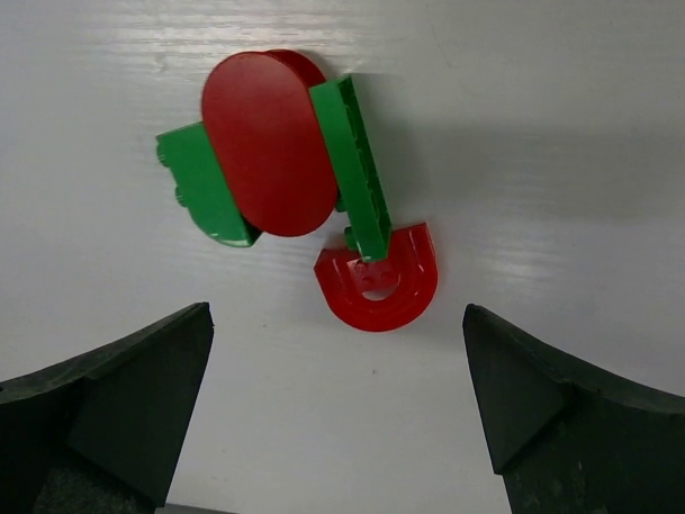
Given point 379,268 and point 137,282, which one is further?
point 137,282

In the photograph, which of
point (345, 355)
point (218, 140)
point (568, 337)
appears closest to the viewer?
point (218, 140)

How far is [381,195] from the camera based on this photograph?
175mm

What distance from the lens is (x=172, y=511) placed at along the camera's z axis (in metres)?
0.31

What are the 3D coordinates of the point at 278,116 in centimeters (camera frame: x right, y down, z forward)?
(-2.1, -4.6, 14.5)

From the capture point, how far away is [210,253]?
20.9cm

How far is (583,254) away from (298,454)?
0.624ft

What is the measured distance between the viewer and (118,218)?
0.683 ft

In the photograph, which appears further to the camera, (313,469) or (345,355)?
(313,469)

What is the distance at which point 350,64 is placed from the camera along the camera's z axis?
0.16m

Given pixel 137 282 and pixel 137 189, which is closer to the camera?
pixel 137 189

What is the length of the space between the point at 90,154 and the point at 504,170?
177 millimetres

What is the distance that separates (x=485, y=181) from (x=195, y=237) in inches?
5.15

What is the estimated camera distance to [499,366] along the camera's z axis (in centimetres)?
11.2

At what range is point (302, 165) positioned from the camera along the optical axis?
150 mm

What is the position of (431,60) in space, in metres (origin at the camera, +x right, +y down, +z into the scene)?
(0.032, -0.071, 0.158)

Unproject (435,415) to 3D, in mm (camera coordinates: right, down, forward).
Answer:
(49, 84, 230)

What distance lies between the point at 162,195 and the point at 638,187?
0.20 metres

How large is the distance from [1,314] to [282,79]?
22.1 centimetres

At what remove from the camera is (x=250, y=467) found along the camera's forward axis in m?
0.27

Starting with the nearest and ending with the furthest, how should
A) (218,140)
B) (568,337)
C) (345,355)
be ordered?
(218,140) → (568,337) → (345,355)

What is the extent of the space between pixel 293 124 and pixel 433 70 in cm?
5.7

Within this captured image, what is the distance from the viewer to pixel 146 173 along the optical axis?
0.20 meters
